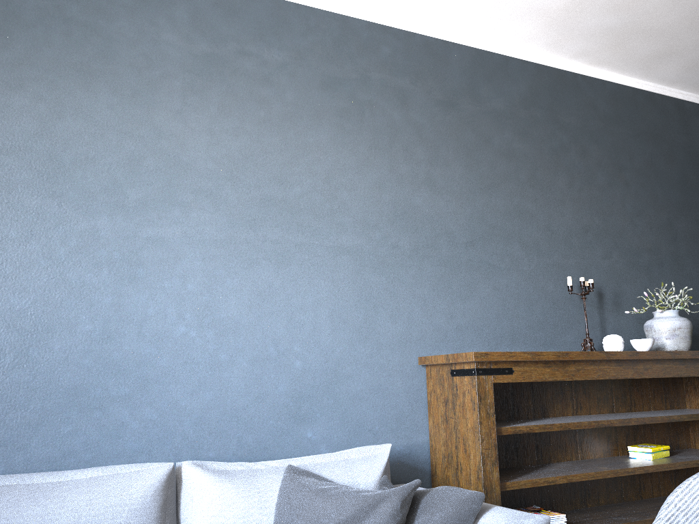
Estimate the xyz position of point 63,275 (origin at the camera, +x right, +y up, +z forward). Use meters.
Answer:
(-1.13, -0.01, 2.38)

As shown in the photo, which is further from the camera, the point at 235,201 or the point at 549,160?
the point at 549,160

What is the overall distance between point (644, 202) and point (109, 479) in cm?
346

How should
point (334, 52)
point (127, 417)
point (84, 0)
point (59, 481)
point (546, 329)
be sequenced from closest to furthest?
point (59, 481)
point (127, 417)
point (84, 0)
point (334, 52)
point (546, 329)

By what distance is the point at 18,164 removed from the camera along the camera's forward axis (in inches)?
93.8

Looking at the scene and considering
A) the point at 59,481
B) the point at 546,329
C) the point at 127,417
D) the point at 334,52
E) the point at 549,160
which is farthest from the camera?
the point at 549,160

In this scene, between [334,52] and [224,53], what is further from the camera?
[334,52]

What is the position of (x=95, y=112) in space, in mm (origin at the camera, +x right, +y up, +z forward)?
(-1065, 670, 2542)

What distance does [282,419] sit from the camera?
8.68 ft

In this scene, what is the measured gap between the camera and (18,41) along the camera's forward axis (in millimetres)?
2463

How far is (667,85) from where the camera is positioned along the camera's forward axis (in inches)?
163

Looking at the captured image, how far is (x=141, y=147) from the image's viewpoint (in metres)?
2.60

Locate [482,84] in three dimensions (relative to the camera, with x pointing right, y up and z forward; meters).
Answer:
(0.77, 1.07, 3.48)

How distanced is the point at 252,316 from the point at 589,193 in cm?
225

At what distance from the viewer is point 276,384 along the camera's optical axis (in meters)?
2.66

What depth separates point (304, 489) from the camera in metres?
2.12

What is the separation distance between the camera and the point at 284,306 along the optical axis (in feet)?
9.00

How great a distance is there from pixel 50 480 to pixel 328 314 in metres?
1.31

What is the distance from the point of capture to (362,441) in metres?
2.79

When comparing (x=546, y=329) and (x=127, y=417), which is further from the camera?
(x=546, y=329)

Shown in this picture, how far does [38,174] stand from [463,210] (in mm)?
2043

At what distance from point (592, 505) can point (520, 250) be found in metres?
1.42

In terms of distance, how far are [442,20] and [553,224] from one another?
131 centimetres
